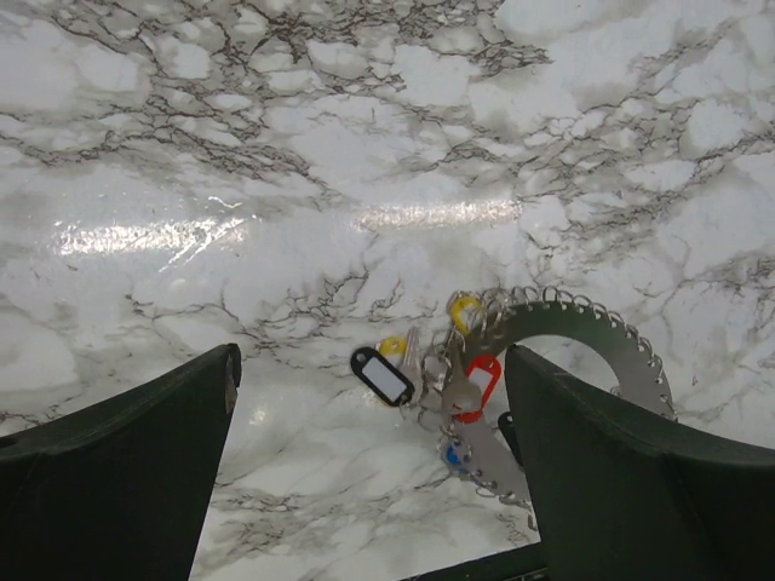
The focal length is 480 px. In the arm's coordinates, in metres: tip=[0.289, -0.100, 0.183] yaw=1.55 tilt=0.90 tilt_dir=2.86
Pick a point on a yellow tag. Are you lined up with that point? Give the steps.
Yellow tag: at (466, 301)
Going straight down, the gripper lands at: (300, 321)
Offset right in the picture ≈ 0.119 m
Offset up in the picture ≈ 0.012 m
Picture right, in the arm's axes = (cos(yaw), sin(yaw)) = (cos(1.55), sin(1.55)) = (0.021, 1.000)
Picture up, in the arm's axes = (-sin(yaw), cos(yaw)) = (-1.000, 0.021)
Move = offset right · picture right + offset up · picture up = 0.119 · (0.021, 1.000) + 0.012 · (-1.000, 0.021) = (-0.010, 0.119) m
Goal = tip + move = (0.289, -0.100) + (-0.010, 0.119) = (0.279, 0.019) m
Distance to move = √((-0.010)² + 0.119²) = 0.119 m
Lined up (within 0.02 m)? 0.119 ≥ 0.02, so no
